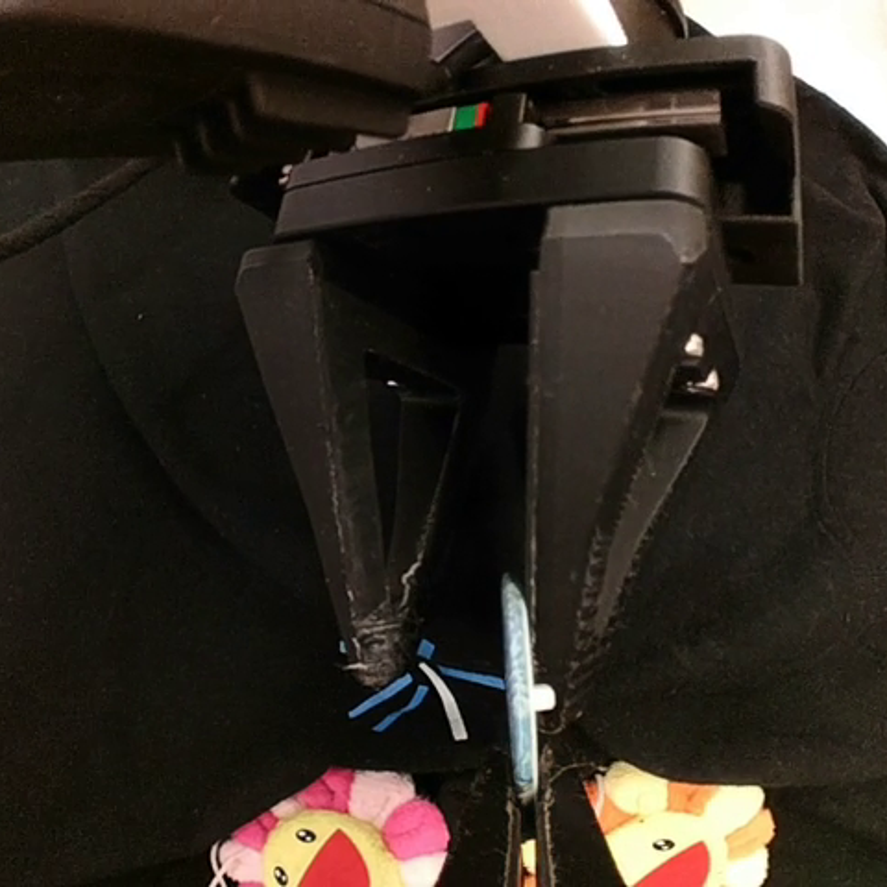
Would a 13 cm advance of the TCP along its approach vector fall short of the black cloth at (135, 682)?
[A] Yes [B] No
[B] No
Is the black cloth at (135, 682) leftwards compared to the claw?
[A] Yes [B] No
[A] Yes
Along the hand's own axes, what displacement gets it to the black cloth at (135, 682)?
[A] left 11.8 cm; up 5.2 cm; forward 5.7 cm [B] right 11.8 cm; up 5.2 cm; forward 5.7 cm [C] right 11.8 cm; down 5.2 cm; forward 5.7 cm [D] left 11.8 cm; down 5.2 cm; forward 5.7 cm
[D] left 11.8 cm; down 5.2 cm; forward 5.7 cm
